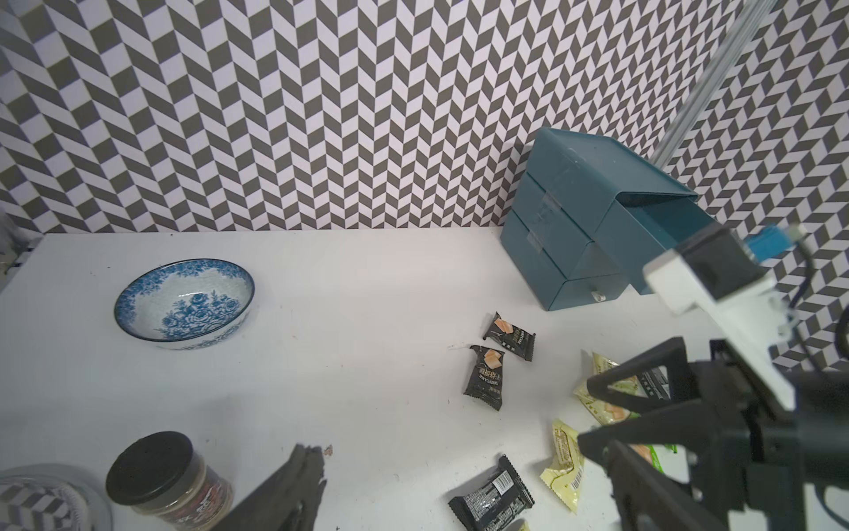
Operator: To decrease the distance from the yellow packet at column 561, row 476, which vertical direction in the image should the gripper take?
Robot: down
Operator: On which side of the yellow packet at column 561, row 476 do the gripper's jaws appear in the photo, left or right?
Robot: left
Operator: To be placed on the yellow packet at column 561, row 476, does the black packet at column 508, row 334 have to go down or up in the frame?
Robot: down
